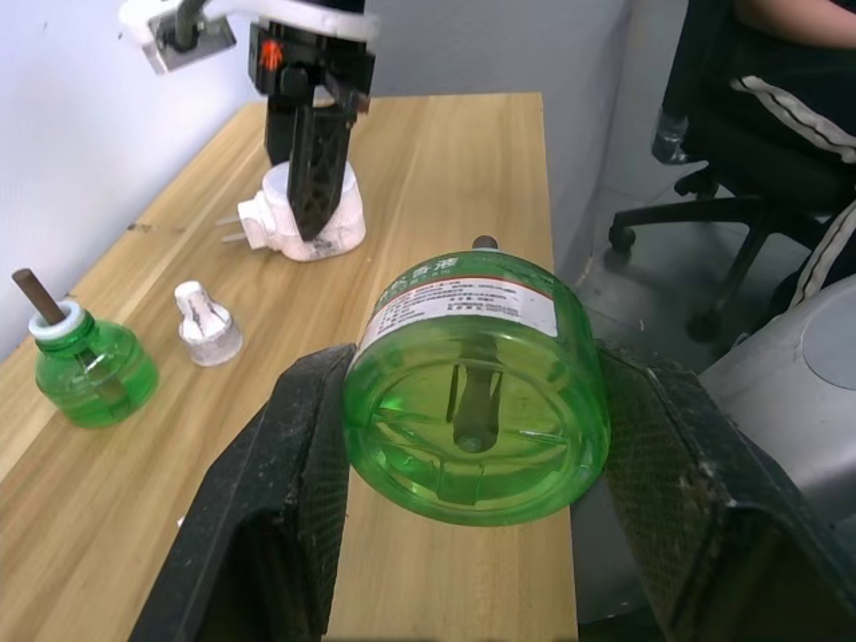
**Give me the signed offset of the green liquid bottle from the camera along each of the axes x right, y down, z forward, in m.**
0.009, 0.018, 0.086

